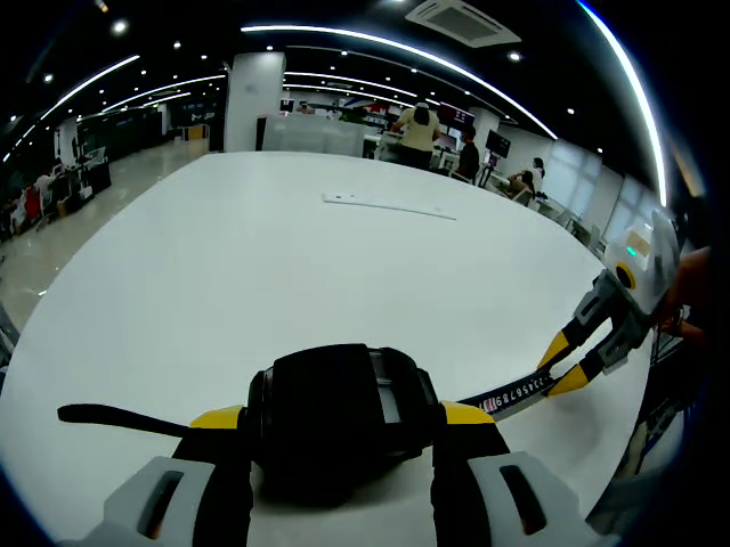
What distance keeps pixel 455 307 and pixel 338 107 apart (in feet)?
22.035

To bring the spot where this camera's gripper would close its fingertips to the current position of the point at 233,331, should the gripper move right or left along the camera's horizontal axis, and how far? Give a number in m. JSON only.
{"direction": "left", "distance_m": 0.100}

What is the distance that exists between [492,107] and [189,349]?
26.349ft

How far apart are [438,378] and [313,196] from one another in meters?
0.383

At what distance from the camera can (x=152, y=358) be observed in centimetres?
13.8

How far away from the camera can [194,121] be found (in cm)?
371.4

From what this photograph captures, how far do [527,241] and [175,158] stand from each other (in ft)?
16.369

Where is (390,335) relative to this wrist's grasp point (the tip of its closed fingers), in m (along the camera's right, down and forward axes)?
(0.029, -0.019, 0.088)

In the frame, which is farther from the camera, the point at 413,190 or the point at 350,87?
the point at 350,87

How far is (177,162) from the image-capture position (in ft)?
9.589

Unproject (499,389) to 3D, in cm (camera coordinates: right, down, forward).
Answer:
(12.1, 8.2, 16.2)

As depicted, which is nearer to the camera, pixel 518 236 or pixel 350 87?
pixel 518 236

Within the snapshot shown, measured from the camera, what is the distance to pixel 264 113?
4.118m

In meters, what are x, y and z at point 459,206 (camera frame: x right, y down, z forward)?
(0.282, -0.220, 0.571)

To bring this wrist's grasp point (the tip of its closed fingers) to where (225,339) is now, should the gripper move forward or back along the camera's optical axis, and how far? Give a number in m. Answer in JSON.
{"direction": "forward", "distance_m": 0.055}

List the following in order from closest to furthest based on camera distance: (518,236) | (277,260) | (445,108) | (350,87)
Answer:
(277,260) → (518,236) → (445,108) → (350,87)

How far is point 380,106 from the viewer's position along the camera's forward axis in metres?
5.105

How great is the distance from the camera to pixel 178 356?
147 millimetres

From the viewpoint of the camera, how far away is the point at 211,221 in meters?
0.308

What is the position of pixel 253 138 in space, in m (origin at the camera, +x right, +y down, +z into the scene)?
(-2.205, -3.379, 4.307)

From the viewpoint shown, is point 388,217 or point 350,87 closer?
point 388,217

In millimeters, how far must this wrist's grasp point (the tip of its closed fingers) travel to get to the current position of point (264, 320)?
114

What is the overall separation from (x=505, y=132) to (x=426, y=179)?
7468 millimetres

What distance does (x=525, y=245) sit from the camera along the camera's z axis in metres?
0.476

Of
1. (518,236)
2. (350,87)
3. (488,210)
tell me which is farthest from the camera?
(350,87)

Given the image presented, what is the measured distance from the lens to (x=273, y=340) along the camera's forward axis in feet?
0.590

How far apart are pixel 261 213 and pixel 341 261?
6.64 inches
